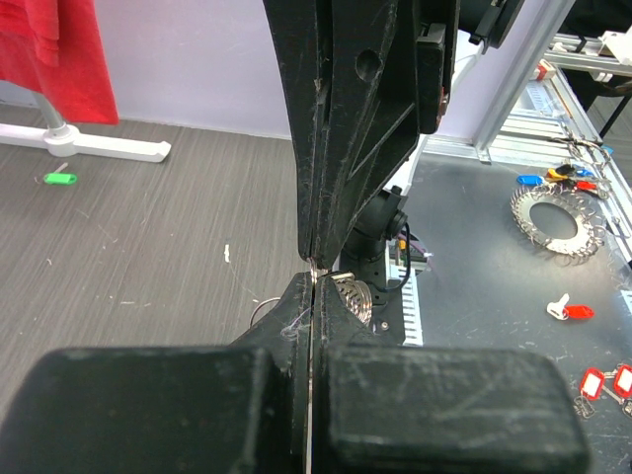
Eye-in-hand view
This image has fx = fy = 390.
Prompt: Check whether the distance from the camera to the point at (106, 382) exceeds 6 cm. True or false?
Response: False

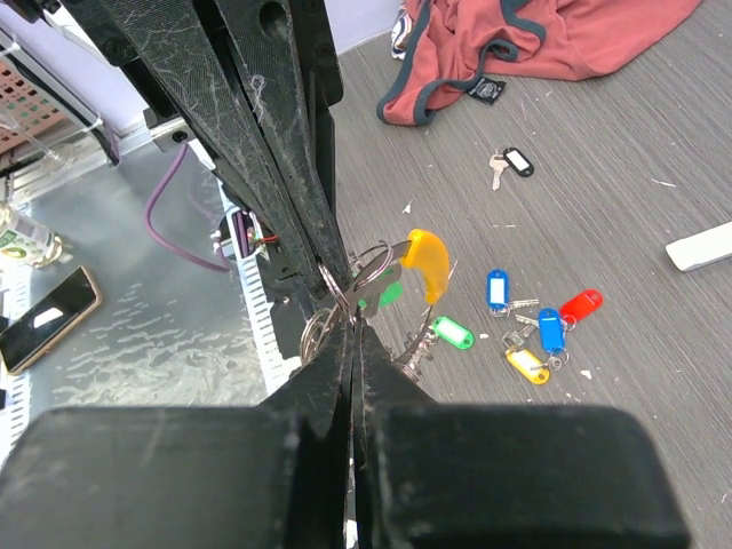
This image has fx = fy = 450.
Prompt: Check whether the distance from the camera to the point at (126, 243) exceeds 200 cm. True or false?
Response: False

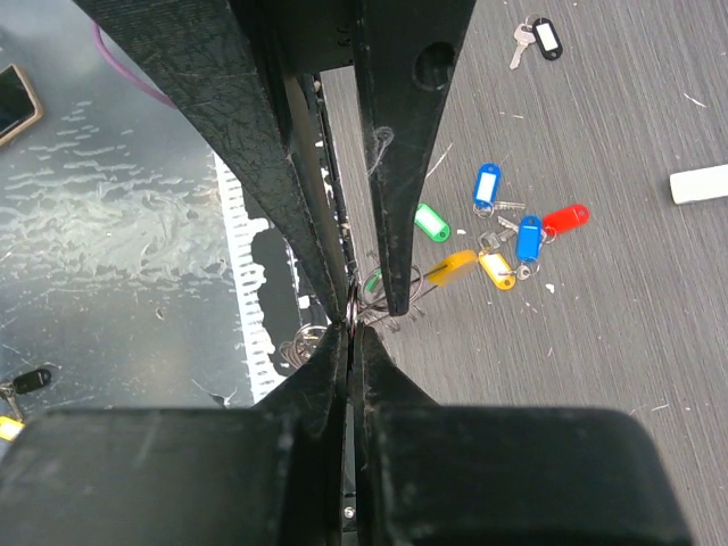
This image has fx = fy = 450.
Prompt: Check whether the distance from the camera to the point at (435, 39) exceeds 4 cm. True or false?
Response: True

